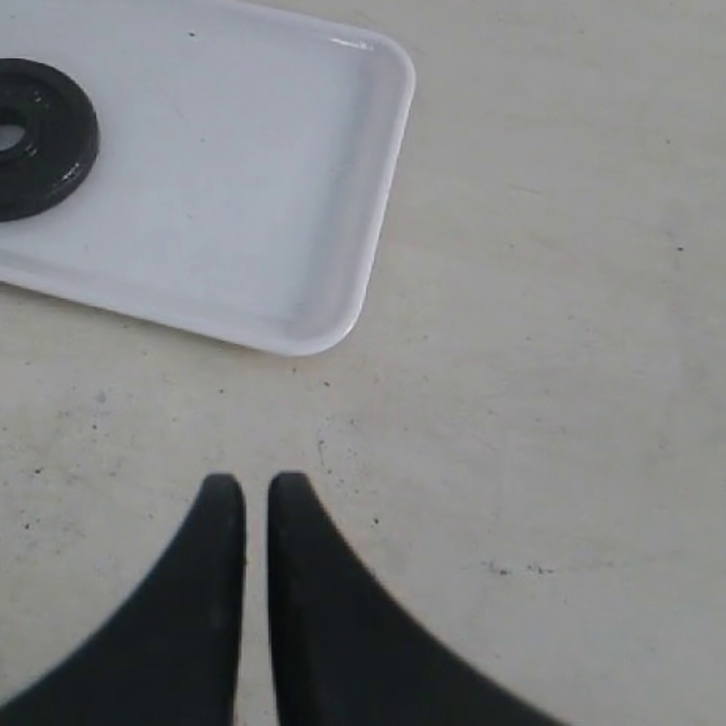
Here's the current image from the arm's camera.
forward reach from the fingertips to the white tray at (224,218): 26.2 centimeters
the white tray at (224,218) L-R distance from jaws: 1.6 centimeters to the left
